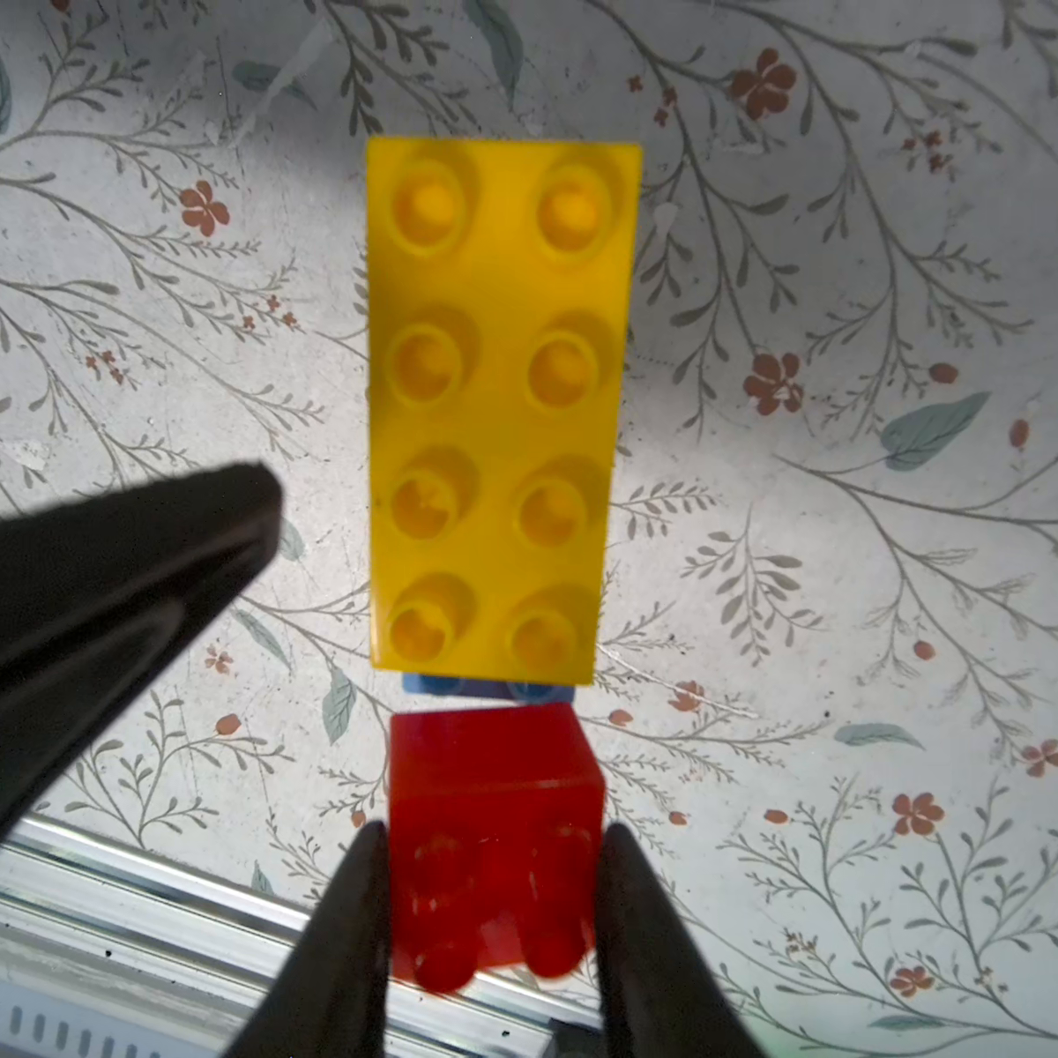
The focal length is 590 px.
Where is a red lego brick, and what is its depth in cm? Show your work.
Position in the image: (491, 823)
Endpoints: (390, 850), (599, 844)
Apparent span = √((599 − 390)² + (850 − 844)²) = 209 px
Actual span ≈ 3.0 cm
Distance from the camera = focal length × actual span ÷ apparent span = 590 × 3.0 ÷ 209 = 8.5 cm
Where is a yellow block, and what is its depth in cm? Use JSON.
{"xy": [497, 402], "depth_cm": 7.5}
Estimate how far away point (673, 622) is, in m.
0.207
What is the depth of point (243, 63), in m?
0.167
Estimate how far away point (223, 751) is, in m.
0.231
